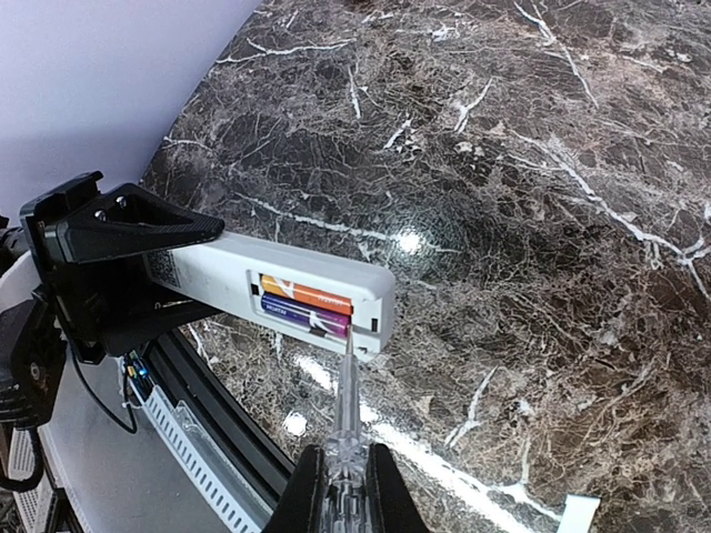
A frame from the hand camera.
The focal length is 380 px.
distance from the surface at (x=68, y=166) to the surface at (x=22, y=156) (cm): 8
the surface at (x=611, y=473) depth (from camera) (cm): 20
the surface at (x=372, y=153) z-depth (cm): 37
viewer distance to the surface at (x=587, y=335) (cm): 24
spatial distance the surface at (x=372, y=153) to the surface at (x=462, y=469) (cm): 30
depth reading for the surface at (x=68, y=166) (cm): 50
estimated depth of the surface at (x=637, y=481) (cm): 19
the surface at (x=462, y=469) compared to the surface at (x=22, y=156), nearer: surface at (x=462, y=469)
